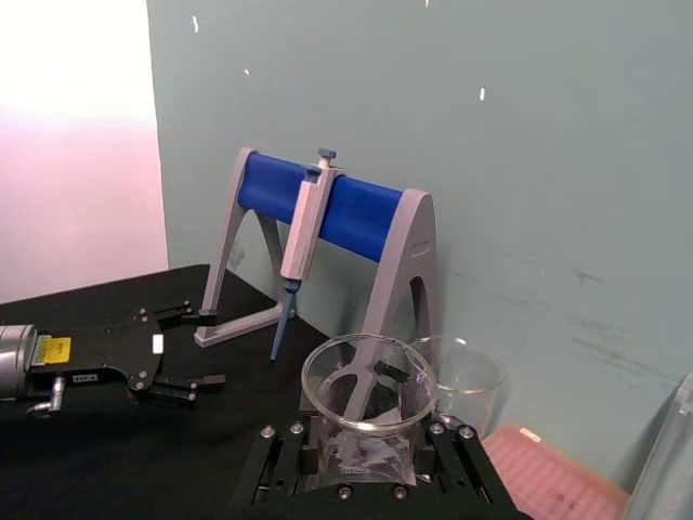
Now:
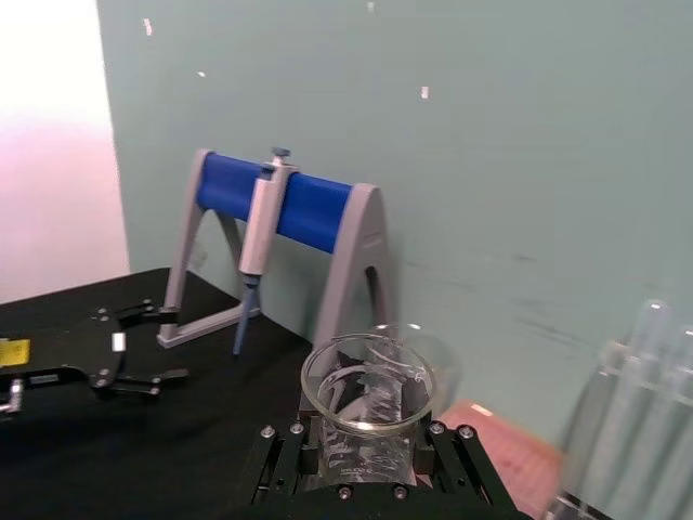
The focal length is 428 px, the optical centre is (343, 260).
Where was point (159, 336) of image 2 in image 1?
[196, 335]
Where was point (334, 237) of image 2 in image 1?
[381, 245]
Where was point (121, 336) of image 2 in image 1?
[161, 337]
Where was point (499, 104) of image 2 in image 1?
[566, 108]
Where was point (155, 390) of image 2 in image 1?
[192, 396]
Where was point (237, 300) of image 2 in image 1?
[274, 301]
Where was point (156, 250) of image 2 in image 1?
[194, 247]
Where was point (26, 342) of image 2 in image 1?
[68, 340]
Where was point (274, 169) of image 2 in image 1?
[320, 171]
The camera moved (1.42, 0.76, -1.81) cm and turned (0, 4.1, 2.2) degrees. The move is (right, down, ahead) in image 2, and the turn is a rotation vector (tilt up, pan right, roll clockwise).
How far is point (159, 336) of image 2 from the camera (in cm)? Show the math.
Same point in image 1: (196, 335)
Lens distortion: small
Corrected for the turn = (196, 335) rotated by (0, -4.1, -2.2) degrees = (164, 343)
Disparity in y = 343 - 336 = 7 px, too small to triangulate
Estimated depth ≈ 61.0 cm
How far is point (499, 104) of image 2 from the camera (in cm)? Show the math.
Same point in image 1: (566, 108)
Lens distortion: small
Corrected for the turn = (566, 108) rotated by (0, -4.1, -2.2) degrees = (523, 105)
Disparity in x = 523 - 499 = 24 px
Pixels from centre = 523 - 343 = 180 px
Depth = (focal length · move right - pixels from centre · move ahead) / disparity = (428 · 1.42 - 180 · (-1.81)) / 24 = (607.76 - (-325.8)) / 24 = 933.56 / 24 = 38.9 cm
